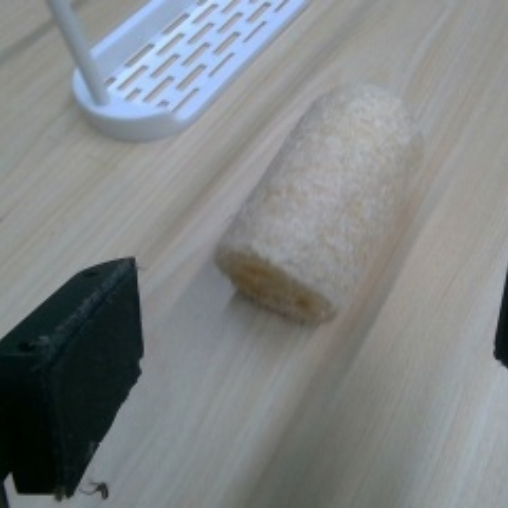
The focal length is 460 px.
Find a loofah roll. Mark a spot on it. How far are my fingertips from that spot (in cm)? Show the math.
Where the fingertips would meet: pixel (318, 284), depth ≈ 11.4 cm
Loofah roll: pixel (299, 244), depth ≈ 13.8 cm
Ahead = object depth - fingertip depth = 13.8 - 11.4 = 2.4 cm
Right of the fingertips ≈ -0.4 cm
Down from the fingertips ≈ -1.0 cm
Straight-line distance = sqrt(ahead^2 + right^2 + down^2) = sqrt(2.4^2 + (-0.4)^2 + (-1.0)^2) = 2.6 cm
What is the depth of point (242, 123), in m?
0.226
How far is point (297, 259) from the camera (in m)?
0.136
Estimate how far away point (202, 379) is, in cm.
16.4
